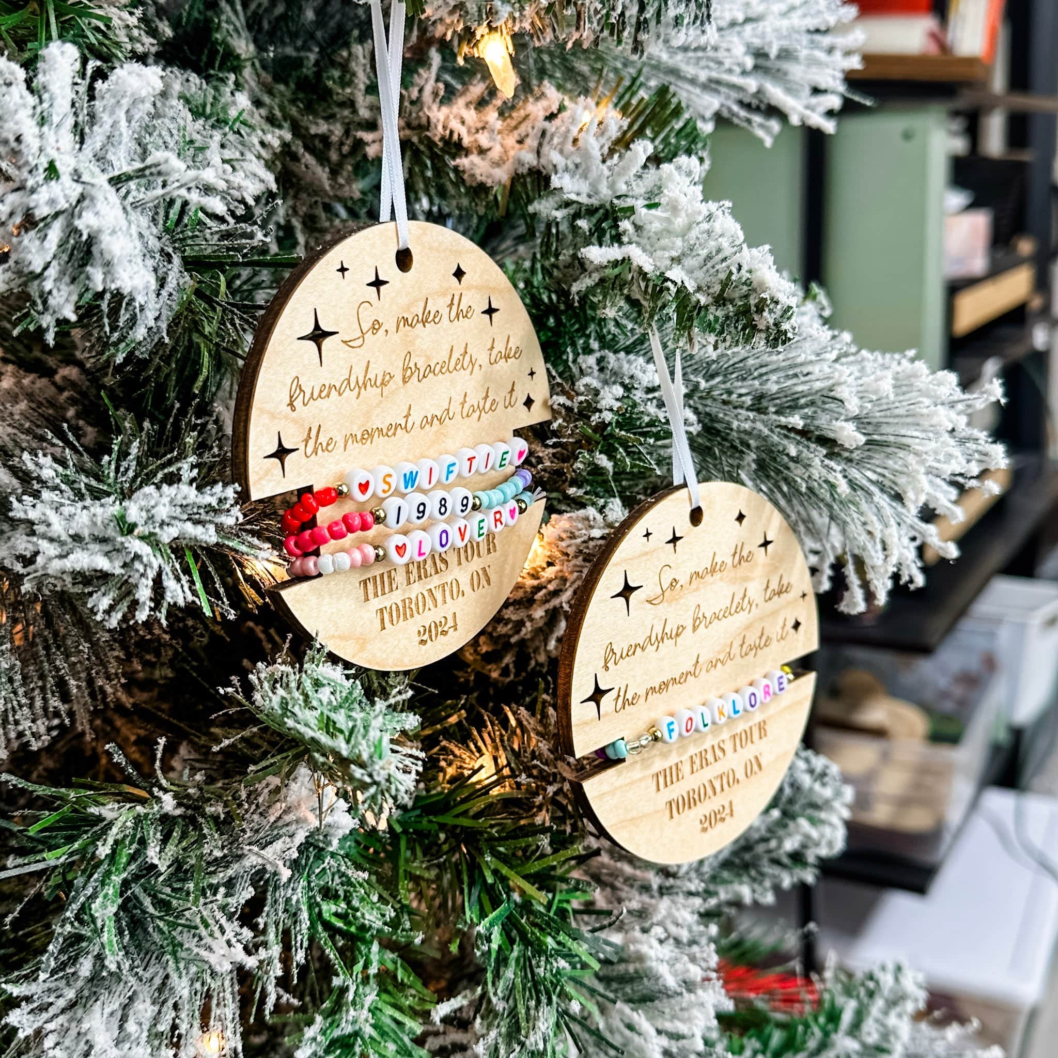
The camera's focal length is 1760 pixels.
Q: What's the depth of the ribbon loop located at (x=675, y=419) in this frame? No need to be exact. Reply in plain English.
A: From the viewpoint of this photo, the ribbon loop located at (x=675, y=419) is 17 inches away.
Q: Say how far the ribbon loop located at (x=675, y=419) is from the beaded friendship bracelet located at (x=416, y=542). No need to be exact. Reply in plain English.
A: The beaded friendship bracelet located at (x=416, y=542) lies at a distance from the ribbon loop located at (x=675, y=419) of about 3 inches.
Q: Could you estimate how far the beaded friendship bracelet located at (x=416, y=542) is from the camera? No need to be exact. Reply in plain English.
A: The distance between the camera and the beaded friendship bracelet located at (x=416, y=542) comes out to 16 inches.
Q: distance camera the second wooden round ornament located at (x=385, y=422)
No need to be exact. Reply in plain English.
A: Seen from the camera, the second wooden round ornament located at (x=385, y=422) lies at a depth of 16 inches.
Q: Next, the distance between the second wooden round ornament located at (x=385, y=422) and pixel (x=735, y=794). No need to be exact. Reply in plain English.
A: The estimated distance from pixel (x=735, y=794) to the second wooden round ornament located at (x=385, y=422) is 6 inches.
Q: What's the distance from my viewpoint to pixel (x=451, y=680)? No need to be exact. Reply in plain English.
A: Pixel (x=451, y=680) sits 19 inches from the camera.
